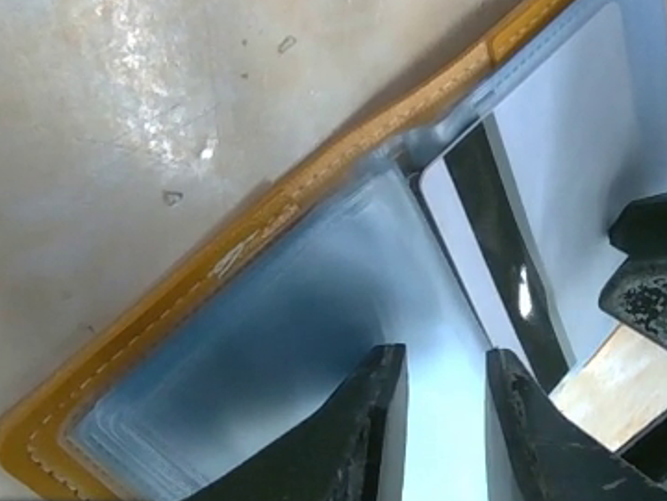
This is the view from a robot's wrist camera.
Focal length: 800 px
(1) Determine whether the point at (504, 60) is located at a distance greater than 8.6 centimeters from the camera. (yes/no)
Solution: yes
